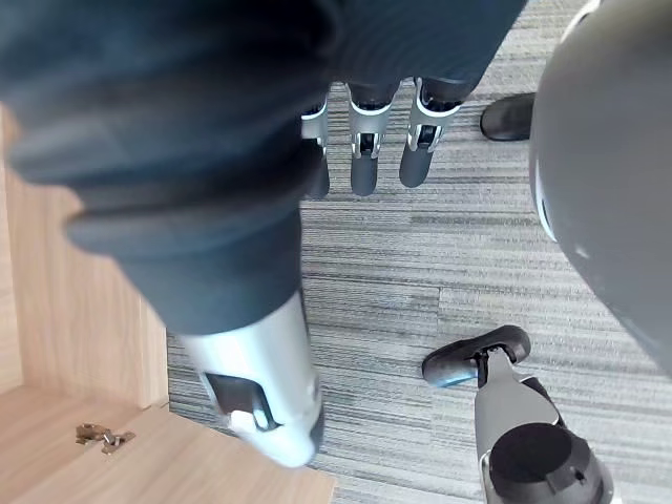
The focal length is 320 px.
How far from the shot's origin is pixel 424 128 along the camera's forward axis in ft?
0.466

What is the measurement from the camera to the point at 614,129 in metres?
0.113

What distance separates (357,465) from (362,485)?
0.045 meters

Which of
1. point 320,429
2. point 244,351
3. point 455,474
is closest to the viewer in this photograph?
point 244,351

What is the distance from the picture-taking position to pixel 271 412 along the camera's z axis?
6.6 cm

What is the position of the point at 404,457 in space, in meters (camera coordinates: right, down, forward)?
(0.156, 0.385, 0.631)

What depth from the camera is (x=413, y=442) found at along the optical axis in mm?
623

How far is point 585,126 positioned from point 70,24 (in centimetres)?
16.1

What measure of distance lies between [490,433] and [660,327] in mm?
278

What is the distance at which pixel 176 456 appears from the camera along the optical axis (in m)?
0.580

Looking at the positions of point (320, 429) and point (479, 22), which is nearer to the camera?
point (479, 22)

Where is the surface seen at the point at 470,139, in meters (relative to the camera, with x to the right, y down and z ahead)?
(0.243, -0.208, 0.534)

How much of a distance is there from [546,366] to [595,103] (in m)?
0.565

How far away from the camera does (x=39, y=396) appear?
0.690 m

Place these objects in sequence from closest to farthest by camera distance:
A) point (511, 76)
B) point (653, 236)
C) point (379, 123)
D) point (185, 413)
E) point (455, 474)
point (653, 236), point (379, 123), point (511, 76), point (455, 474), point (185, 413)

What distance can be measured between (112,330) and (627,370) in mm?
962

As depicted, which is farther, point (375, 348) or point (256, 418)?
point (375, 348)

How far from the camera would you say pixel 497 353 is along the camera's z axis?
0.512 meters

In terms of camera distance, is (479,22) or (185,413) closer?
(479,22)

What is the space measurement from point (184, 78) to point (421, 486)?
0.779m

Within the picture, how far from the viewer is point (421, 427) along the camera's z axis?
616mm

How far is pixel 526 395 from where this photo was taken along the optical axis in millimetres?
368

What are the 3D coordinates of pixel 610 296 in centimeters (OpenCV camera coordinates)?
(12.1, 1.4, 13.5)
